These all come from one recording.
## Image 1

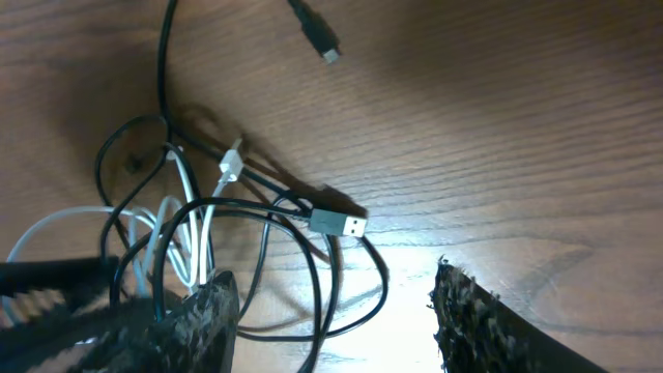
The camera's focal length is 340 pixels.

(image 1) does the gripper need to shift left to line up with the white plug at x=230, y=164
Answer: Yep
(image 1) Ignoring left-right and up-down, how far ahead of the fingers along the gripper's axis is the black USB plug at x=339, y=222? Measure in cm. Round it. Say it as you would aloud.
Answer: Ten centimetres
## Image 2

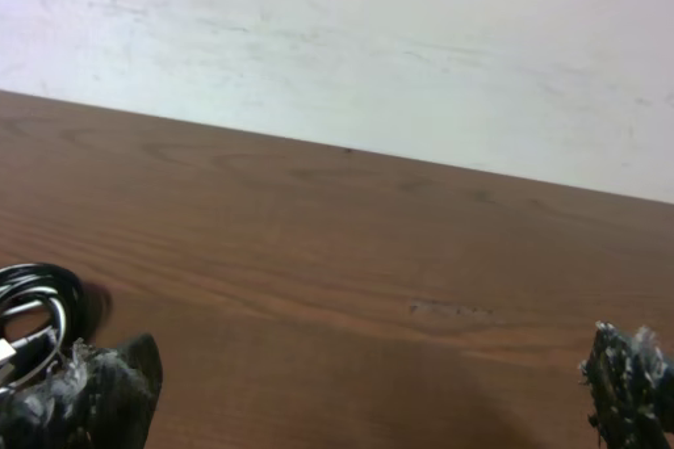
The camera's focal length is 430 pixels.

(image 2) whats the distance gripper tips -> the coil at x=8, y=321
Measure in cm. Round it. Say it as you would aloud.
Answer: Thirty-one centimetres
